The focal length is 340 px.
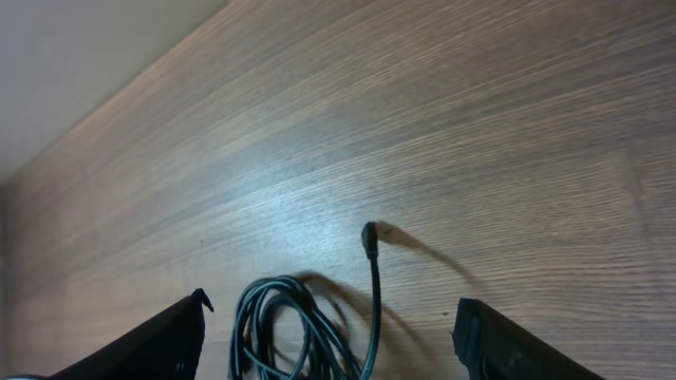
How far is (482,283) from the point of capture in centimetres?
24.9

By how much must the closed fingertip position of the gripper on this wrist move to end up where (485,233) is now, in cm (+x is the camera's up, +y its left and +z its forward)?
(0.2, -11.0, 15.4)

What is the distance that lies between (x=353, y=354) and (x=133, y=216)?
1.244 feet

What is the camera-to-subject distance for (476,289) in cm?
25.1

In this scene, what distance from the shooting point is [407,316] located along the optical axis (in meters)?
0.278

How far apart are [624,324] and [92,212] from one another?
0.680 metres

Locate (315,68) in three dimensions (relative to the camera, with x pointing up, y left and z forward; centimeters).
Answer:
(11.8, 1.9, 33.4)

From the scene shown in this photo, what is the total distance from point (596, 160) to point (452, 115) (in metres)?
0.098

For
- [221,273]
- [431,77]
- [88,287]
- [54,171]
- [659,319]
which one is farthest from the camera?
[54,171]

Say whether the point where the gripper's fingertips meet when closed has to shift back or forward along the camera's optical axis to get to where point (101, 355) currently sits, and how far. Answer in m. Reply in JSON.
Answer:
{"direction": "back", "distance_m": 0.034}

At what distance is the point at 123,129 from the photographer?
1.702 feet

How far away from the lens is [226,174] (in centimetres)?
39.4

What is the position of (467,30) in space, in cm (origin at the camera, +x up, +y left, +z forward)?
(12.2, -10.2, 26.0)

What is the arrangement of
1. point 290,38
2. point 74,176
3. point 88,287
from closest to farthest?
point 290,38
point 88,287
point 74,176

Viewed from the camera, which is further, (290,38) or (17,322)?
(17,322)

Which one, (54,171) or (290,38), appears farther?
(54,171)

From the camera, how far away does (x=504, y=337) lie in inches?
2.81

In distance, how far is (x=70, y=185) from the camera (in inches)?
23.95

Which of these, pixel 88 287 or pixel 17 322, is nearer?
pixel 88 287

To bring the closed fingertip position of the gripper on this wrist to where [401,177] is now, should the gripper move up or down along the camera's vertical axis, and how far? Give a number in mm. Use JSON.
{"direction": "up", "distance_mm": 44}

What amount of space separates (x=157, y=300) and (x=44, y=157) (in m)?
0.451

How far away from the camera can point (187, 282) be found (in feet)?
1.398

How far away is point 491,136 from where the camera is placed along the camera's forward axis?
249 mm

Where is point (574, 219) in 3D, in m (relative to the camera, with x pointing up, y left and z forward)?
(-0.019, -0.156, 0.221)

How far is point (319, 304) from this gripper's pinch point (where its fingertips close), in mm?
240

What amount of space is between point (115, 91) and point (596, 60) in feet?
1.986

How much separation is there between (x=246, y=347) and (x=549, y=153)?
32.9 centimetres
